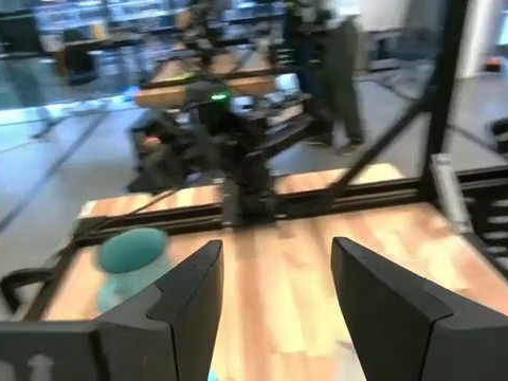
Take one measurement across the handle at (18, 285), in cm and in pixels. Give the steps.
Physical size ~ 8.3 cm
Endpoints: (3, 300), (37, 268)
Size in the image = sqrt((37 - 3)**2 + (300 - 268)**2) = 47 px
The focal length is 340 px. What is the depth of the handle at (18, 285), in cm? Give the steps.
Distance from the camera = focal length * physical size / size in the image = 340 * 8.3 / 47 = 60.0 cm
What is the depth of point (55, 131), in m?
4.182
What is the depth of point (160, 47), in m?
4.146
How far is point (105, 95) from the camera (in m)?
4.657
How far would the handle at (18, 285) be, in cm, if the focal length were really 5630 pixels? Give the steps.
Distance from the camera = focal length * physical size / size in the image = 5630 * 8.3 / 47 = 994.2 cm
